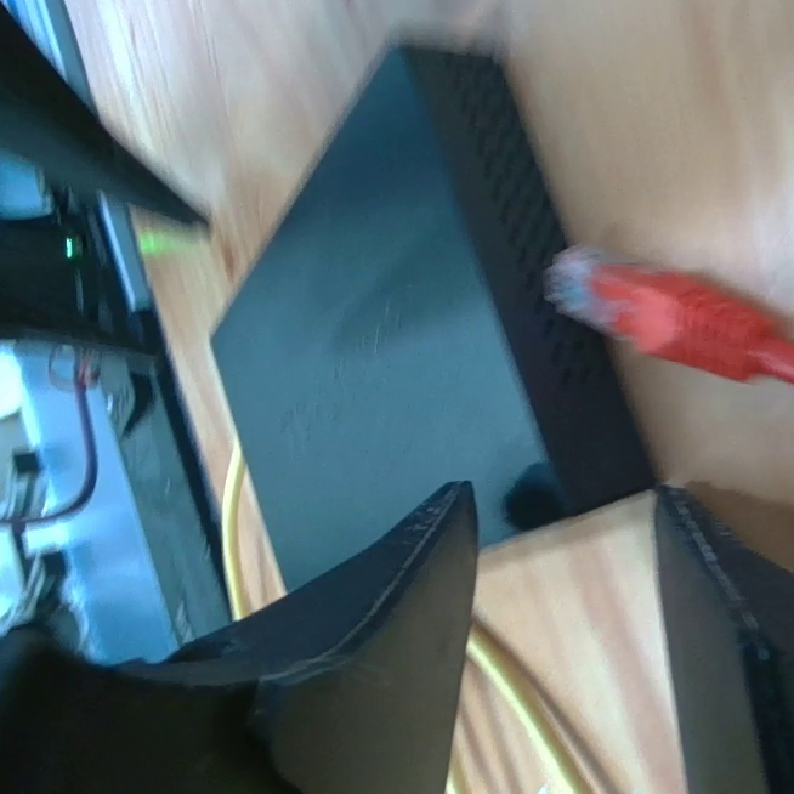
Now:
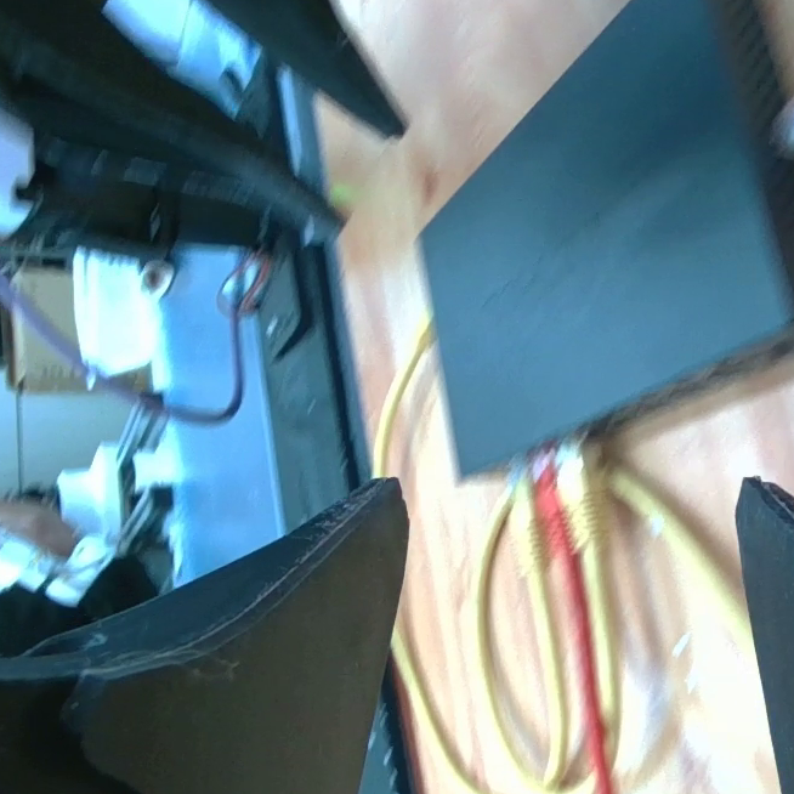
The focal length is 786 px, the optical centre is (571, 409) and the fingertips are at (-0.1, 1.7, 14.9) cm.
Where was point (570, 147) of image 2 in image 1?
[336, 253]
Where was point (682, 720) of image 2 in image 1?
out of view
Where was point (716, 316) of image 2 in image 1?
[506, 450]
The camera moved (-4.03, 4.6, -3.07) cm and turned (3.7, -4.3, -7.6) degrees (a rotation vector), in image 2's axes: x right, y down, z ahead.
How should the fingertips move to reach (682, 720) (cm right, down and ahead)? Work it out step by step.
Same point in image 1: out of view, so can't triangulate
Depth ≈ 23.4 cm
Right of the camera = (x − centre x) × depth ÷ focal length = (682 − 571) × 23.4 ÷ 786 = 3.3 cm
Down from the camera = (y − centre y) × depth ÷ focal length = (720 − 409) × 23.4 ÷ 786 = 9.3 cm
Offset = (right, down, depth) − fingertips = (3.3, 9.3, 23.4) − (-0.1, 1.7, 14.9) = (3.4, 7.6, 8.5) cm
Would the fingertips close on that exact spot? no
